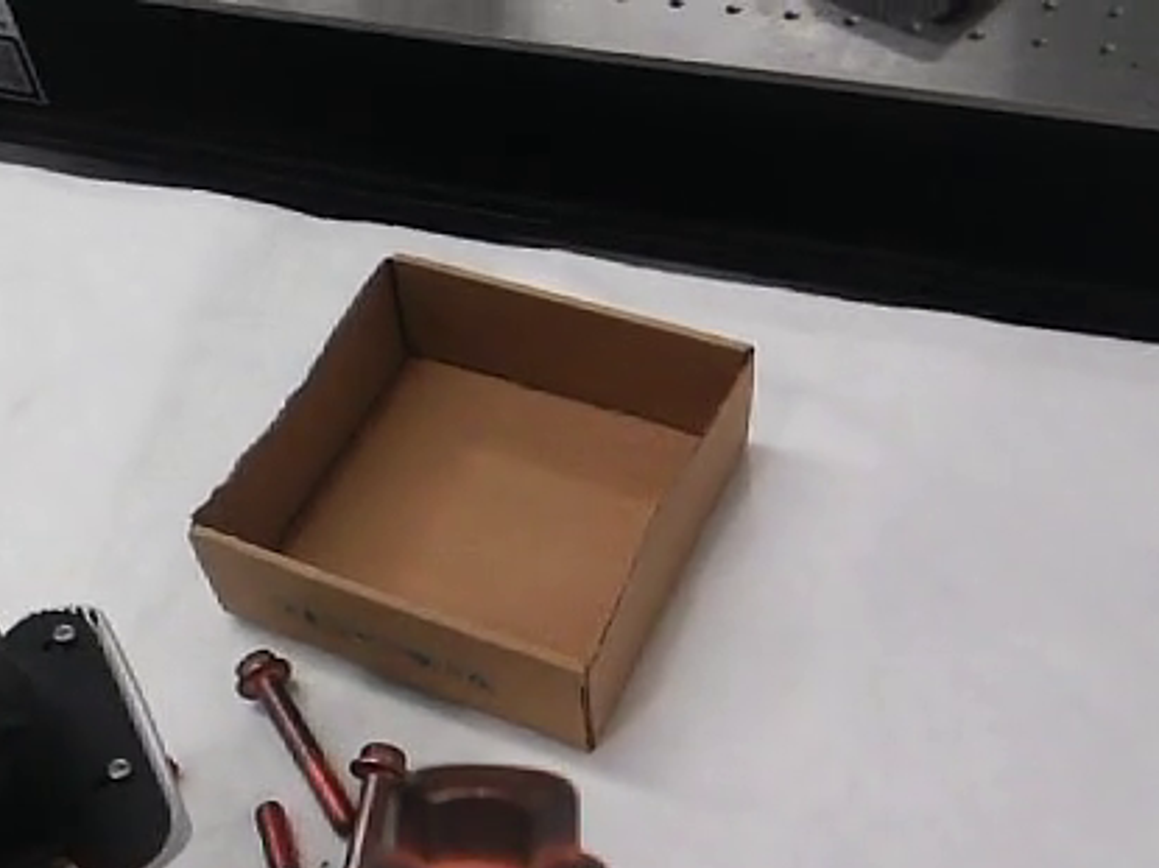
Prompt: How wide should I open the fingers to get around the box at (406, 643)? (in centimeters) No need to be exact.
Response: I'd put it at 16 centimeters.

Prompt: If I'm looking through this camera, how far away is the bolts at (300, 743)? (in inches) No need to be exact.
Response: About 18 inches.

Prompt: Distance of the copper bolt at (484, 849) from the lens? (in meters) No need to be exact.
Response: Roughly 0.11 meters from the viewpoint.

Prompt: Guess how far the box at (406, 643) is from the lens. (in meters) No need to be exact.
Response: 0.45 meters, roughly.

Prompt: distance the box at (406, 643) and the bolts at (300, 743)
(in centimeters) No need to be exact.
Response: Best guess: 5 centimeters.

